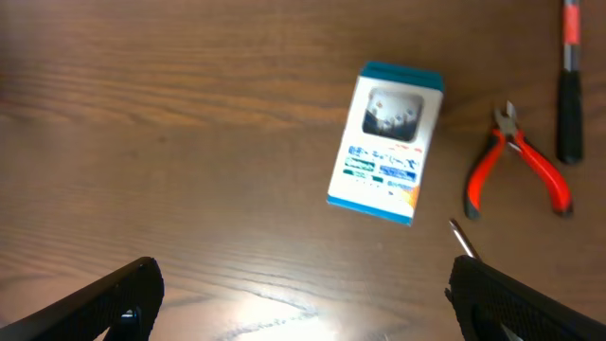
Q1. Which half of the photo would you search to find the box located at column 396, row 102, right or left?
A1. right

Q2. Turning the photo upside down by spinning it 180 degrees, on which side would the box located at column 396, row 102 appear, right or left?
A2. left

